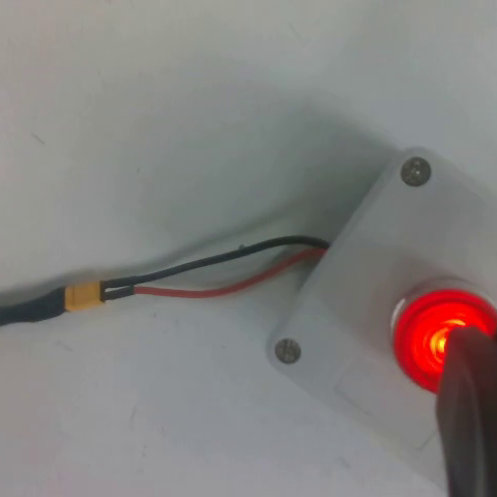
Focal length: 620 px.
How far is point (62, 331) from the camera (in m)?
0.259
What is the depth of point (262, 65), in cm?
23.0
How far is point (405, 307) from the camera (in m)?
0.152
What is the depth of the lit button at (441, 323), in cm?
14.7
